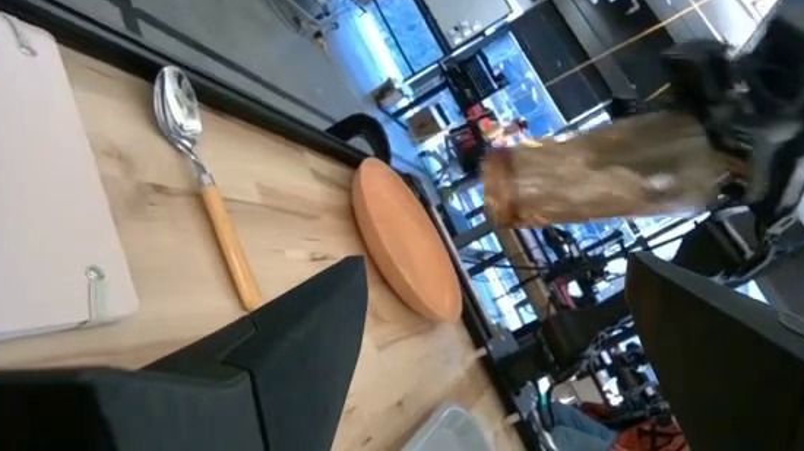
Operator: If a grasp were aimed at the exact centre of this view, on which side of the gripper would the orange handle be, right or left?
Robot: left
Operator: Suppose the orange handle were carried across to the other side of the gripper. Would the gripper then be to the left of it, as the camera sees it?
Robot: yes
